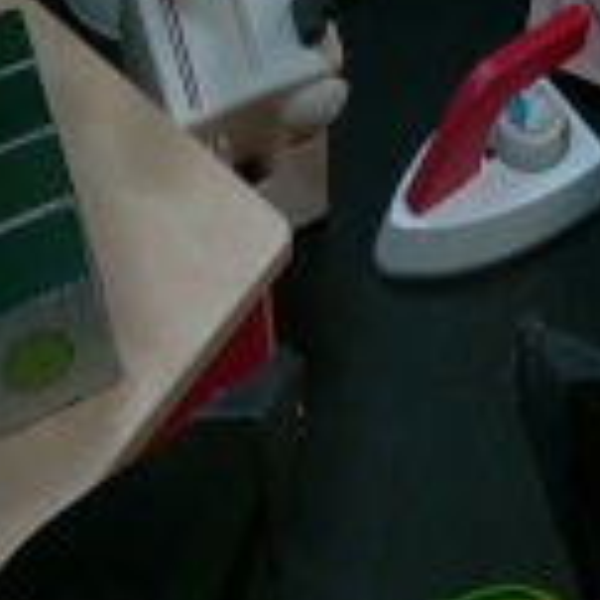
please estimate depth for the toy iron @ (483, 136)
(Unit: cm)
Approximately 36.9 cm.
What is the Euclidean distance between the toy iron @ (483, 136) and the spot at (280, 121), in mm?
Somewhere around 102 mm.
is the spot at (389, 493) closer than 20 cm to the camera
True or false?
false
